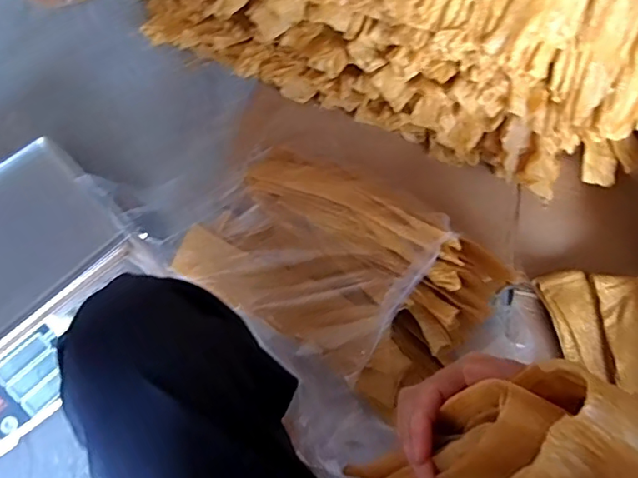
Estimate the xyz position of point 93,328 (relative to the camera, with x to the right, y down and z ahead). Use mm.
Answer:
(-164, 62, 385)

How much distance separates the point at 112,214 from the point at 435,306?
470mm

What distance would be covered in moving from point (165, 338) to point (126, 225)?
1.292ft

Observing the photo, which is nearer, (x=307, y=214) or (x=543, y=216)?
(x=307, y=214)

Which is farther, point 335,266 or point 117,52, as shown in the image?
point 117,52

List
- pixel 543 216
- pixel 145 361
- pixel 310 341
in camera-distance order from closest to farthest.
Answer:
pixel 145 361 < pixel 310 341 < pixel 543 216

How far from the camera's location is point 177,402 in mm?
388

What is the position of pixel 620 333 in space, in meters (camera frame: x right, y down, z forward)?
(0.449, 0.134, 0.812)

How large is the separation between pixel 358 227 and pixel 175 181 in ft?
1.168

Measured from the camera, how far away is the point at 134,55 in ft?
3.159

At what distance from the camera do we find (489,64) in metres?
0.761

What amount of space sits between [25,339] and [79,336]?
418 millimetres

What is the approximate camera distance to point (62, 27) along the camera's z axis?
3.226ft

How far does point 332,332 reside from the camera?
68.4 centimetres

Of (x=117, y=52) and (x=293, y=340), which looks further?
(x=117, y=52)

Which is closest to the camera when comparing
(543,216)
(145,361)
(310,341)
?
(145,361)

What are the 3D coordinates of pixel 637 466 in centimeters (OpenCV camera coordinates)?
(10.8, 7.6, 19.2)

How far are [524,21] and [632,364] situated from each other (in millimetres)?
524

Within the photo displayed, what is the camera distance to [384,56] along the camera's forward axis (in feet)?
2.732

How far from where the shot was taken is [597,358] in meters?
0.809

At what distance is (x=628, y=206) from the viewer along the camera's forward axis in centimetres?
89.1

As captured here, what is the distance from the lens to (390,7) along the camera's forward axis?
0.733m

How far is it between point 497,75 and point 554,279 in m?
0.340
